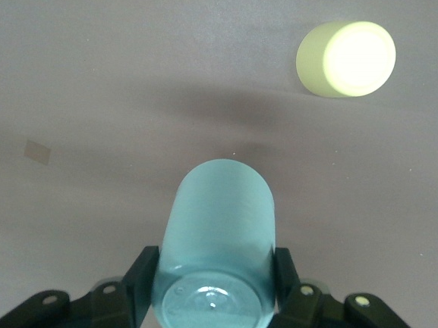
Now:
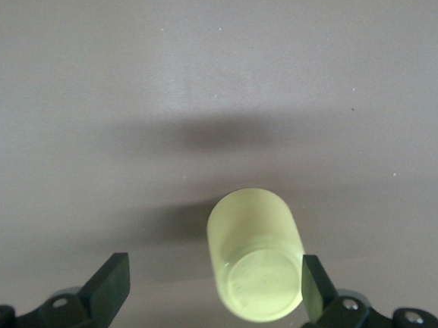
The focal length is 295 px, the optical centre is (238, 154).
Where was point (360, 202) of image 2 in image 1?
[428, 61]
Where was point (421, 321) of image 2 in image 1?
on the gripper
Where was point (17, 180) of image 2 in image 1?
out of view
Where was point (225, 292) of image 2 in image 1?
[329, 58]
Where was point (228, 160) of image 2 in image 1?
out of view
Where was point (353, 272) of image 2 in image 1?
[400, 121]
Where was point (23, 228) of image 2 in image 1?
[153, 5]
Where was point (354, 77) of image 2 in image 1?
out of view
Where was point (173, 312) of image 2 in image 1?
[249, 112]
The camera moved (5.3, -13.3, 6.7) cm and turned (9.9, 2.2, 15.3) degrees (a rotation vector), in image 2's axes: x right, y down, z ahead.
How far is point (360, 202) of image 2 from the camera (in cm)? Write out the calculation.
Same point in image 1: (428, 61)
Lens distortion: small
Without the rotation = (428, 61) rotated by (-9.9, -2.2, -15.3) degrees = (381, 74)
Parallax in y = 74 - 202 = -128 px
Pixels from centre = 74 - 154 = -80 px
Depth = (focal length * move down - pixels from centre * move ahead) / parallax = (295 * (-13.3) - (-80) * 6.7) / (-128) = (-3923.5 - (-536)) / (-128) = -3387.5 / (-128) = 26.5 cm
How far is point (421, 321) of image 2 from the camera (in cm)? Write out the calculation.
Same point in image 1: it moves with the camera, so can't triangulate
Depth: about 9.3 cm
